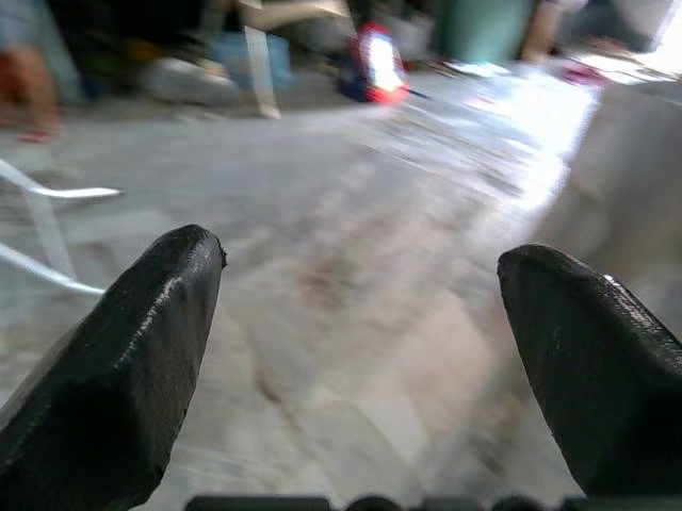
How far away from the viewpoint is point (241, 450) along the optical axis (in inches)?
31.33

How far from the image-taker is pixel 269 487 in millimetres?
760

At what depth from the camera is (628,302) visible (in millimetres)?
68

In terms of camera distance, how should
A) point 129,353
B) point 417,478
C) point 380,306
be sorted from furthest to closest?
1. point 380,306
2. point 417,478
3. point 129,353

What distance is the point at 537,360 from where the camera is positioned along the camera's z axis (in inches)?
3.42

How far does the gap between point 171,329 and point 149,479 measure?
0.024 m

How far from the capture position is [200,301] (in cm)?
8.4

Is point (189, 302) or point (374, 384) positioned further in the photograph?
point (374, 384)

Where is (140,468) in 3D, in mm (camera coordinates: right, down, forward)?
(-31, 33, 66)

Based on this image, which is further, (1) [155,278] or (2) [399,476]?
(2) [399,476]

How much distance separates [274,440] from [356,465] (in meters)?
0.159

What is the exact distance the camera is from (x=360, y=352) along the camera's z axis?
0.934 metres

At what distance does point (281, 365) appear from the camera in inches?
35.71

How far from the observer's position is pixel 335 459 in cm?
79.4

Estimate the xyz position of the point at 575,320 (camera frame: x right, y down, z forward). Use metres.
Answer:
(0.039, 0.012, 0.073)

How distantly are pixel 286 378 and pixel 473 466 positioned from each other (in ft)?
1.289

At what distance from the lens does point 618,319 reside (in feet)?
0.217

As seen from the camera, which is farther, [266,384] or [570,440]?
[266,384]

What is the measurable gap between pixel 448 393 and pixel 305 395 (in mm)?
290

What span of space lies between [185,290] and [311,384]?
84.9 cm

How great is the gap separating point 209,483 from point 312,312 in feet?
1.312

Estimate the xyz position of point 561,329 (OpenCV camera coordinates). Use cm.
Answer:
(3.9, 1.4, 7.7)

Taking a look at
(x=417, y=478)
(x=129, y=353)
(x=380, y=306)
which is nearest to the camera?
(x=129, y=353)
